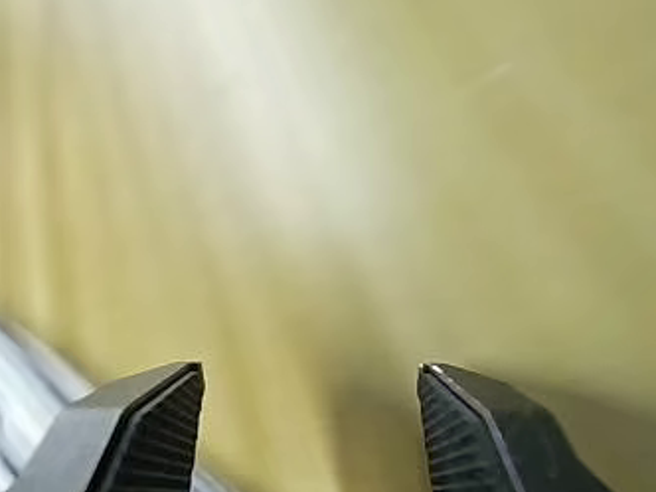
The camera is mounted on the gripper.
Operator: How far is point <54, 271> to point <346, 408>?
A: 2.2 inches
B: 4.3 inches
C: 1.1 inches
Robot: B
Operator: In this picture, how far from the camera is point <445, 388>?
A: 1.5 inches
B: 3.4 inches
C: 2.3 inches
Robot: B
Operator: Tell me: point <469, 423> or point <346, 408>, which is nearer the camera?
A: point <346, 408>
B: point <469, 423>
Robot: B
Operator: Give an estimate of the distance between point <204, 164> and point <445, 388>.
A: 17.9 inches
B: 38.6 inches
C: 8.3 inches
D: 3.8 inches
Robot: D
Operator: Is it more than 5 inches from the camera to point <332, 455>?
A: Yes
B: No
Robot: B
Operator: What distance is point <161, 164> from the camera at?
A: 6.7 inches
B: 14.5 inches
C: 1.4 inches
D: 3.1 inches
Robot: A
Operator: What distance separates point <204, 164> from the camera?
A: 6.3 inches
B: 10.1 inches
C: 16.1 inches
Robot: A
